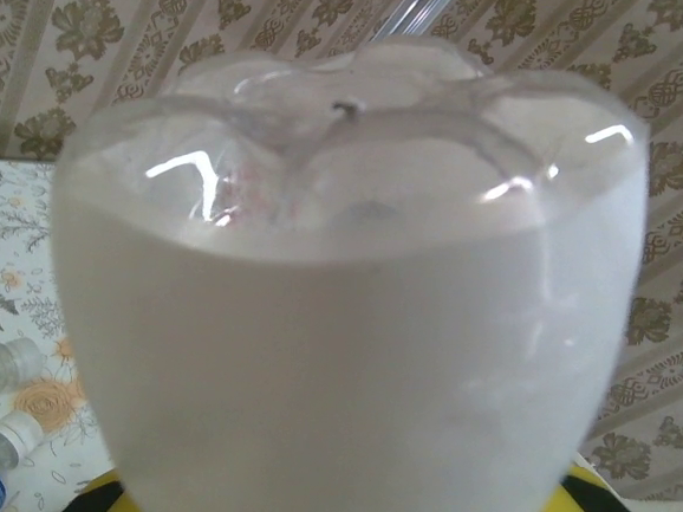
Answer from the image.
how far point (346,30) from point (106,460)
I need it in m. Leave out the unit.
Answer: 0.61
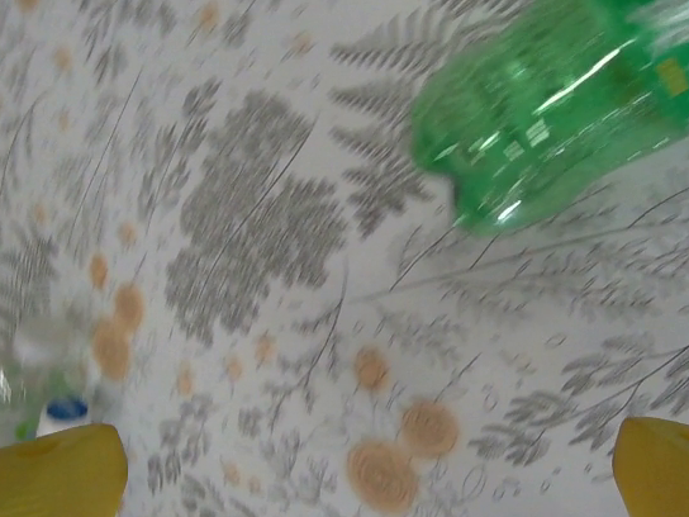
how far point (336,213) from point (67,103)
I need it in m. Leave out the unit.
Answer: 0.23
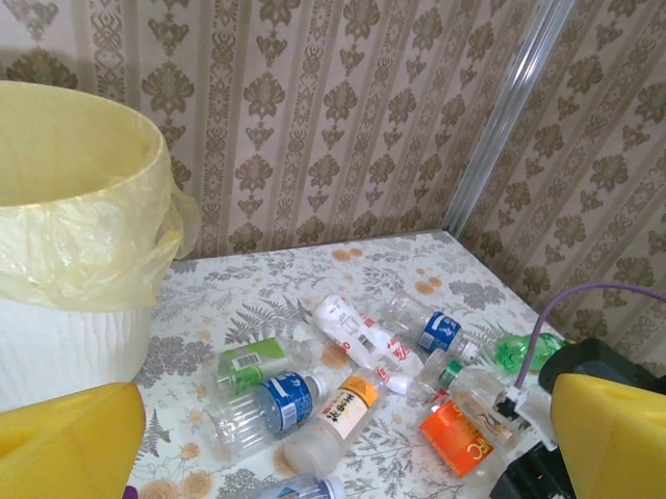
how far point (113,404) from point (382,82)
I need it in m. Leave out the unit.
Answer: 0.73
